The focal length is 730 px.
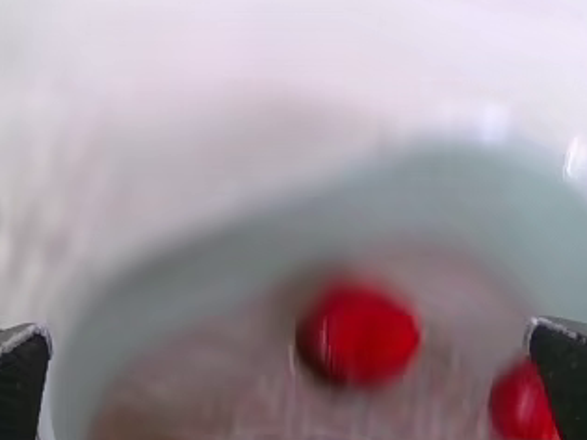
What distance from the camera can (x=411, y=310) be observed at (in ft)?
0.746

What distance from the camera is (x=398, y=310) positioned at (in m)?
0.202

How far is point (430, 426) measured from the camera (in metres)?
0.213

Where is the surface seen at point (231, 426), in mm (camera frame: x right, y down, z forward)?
(-18, 60, 207)

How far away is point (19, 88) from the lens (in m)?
0.280

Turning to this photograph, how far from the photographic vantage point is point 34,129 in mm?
270

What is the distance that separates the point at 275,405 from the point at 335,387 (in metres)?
0.019

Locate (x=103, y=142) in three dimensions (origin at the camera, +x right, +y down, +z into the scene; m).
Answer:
(-0.071, -0.029, 0.271)

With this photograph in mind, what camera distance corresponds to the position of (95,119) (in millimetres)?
276

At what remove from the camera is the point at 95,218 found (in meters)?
0.253

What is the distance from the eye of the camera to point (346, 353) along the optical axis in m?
0.198

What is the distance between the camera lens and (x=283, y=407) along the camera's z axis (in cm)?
21.2

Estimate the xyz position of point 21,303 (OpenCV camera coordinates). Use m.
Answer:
(-0.090, 0.027, 0.232)
